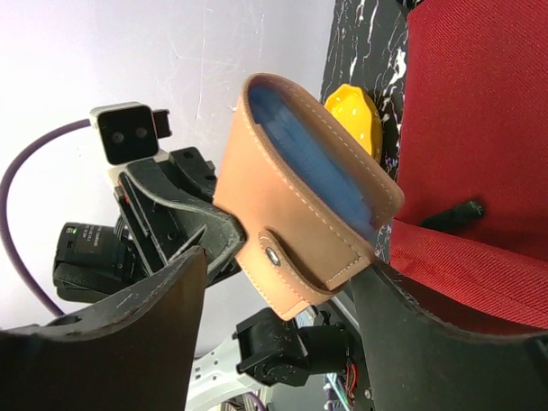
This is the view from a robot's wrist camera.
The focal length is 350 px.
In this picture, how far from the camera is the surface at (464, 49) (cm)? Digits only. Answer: 19.5
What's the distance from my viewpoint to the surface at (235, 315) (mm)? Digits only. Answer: 787
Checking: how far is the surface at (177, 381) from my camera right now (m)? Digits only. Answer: 0.106
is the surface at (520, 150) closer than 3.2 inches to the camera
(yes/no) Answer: No.
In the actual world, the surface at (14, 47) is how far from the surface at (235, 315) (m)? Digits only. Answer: 0.627
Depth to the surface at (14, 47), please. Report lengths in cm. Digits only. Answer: 54.6
